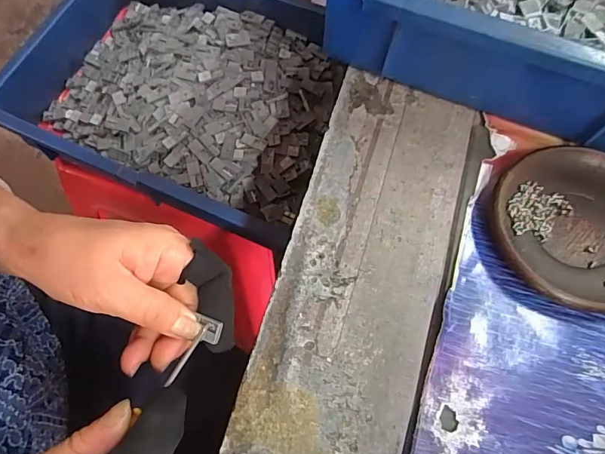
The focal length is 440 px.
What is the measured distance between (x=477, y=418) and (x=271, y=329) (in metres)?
0.13

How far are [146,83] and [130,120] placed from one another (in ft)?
0.15

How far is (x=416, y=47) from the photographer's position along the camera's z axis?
311mm

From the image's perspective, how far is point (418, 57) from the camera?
31.8cm

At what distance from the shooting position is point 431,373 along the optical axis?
0.865ft

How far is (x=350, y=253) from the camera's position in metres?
0.30

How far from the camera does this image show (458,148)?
0.34 m

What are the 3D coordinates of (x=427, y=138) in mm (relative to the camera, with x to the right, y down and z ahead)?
(90, -64, 346)

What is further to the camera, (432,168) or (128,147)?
(128,147)

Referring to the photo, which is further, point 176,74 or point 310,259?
point 176,74

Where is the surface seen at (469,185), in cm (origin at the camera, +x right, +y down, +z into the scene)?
(11.6, -2.8, 32.9)

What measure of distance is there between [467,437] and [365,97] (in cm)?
24.8

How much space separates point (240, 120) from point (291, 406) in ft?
1.09

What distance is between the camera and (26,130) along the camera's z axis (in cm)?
44.4

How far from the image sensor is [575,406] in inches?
10.55

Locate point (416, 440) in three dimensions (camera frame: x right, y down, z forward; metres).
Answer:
(0.064, 0.121, 0.247)

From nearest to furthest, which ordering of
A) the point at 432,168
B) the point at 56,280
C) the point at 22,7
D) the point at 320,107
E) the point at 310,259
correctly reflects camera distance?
the point at 56,280
the point at 310,259
the point at 432,168
the point at 320,107
the point at 22,7

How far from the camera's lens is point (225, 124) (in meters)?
0.49

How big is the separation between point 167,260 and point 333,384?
0.404 feet

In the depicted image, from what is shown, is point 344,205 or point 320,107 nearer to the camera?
point 344,205

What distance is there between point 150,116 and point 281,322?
1.074 feet

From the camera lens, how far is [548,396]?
0.27m

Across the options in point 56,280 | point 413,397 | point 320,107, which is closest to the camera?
point 56,280
